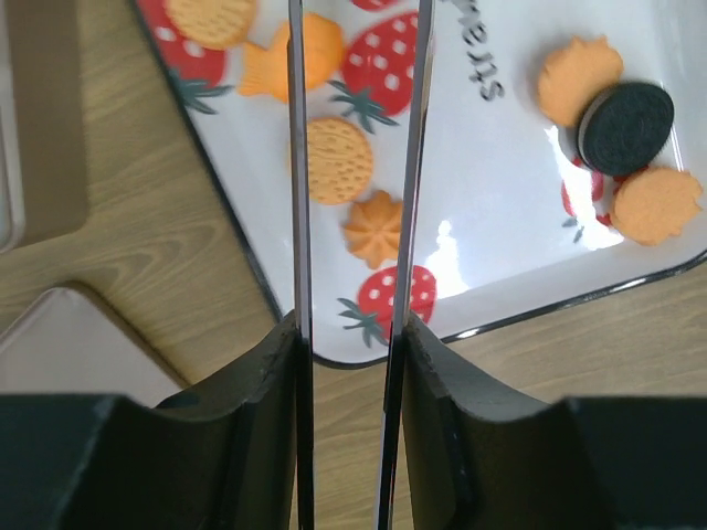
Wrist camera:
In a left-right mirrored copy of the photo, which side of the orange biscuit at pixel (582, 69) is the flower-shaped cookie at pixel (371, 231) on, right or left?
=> Right.
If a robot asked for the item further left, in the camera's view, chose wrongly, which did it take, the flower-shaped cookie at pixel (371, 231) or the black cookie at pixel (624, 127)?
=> The black cookie.
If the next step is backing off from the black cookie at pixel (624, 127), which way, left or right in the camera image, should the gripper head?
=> Left.
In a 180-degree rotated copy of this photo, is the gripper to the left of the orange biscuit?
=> No.
